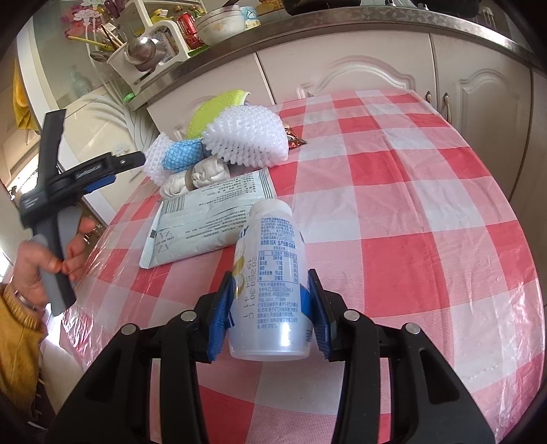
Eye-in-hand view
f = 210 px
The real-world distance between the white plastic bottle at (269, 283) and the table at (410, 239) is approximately 10.3 cm.
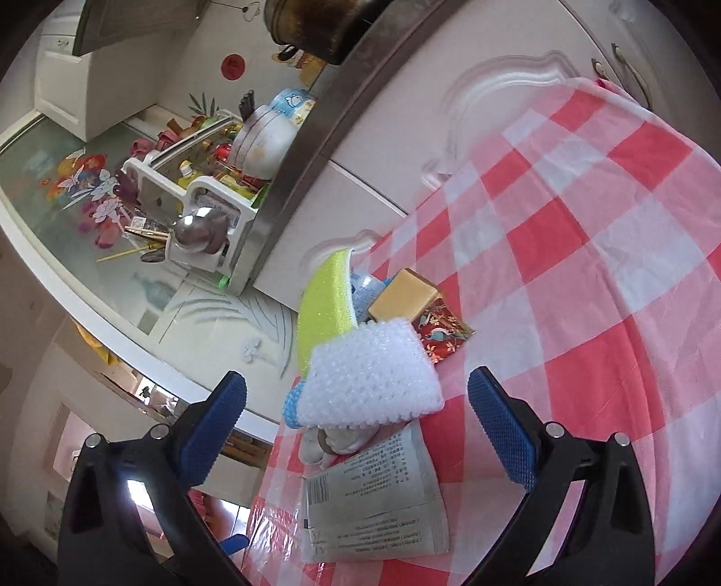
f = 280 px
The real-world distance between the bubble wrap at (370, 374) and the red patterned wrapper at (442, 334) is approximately 6.9 cm.
